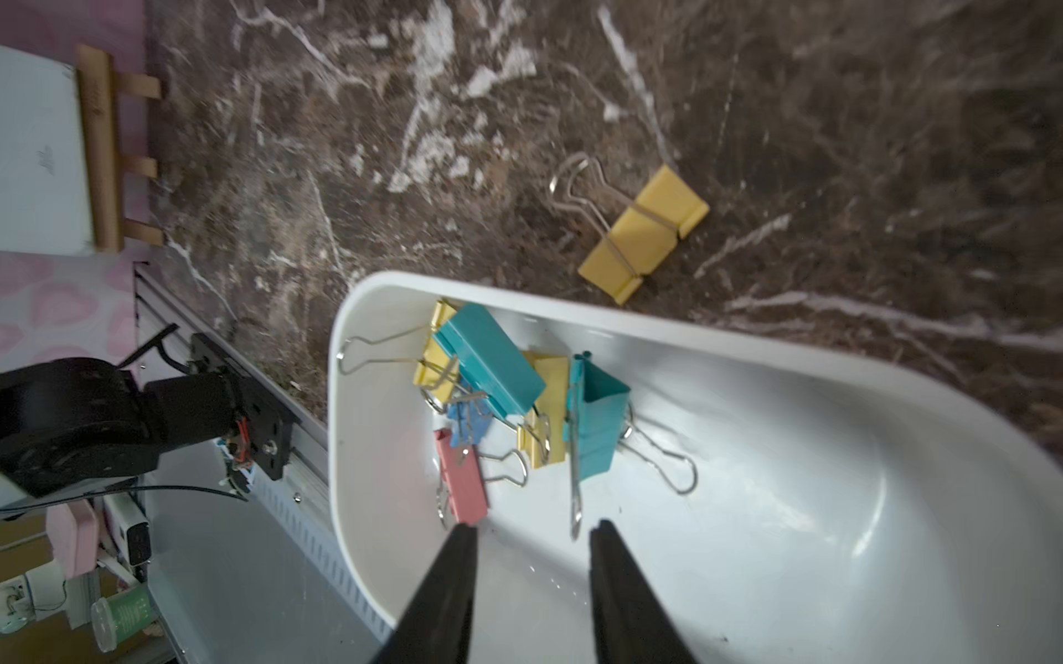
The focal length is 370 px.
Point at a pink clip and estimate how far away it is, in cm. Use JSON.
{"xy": [463, 480], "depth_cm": 21.8}
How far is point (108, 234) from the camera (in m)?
0.41
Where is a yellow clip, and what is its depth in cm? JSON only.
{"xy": [426, 377], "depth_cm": 21.5}
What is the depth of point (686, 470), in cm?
16.4
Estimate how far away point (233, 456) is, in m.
0.39
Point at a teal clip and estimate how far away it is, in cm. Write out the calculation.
Pixel: (496, 369)
Edge pixels: (453, 316), (529, 411)
Size in the image = √((529 - 453)² + (411 - 316)²) = 122 px
True size ≈ 5.0 cm
Distance from the camera = focal length · true size / size in the image = 370 · 5.0 / 122 = 15.2 cm
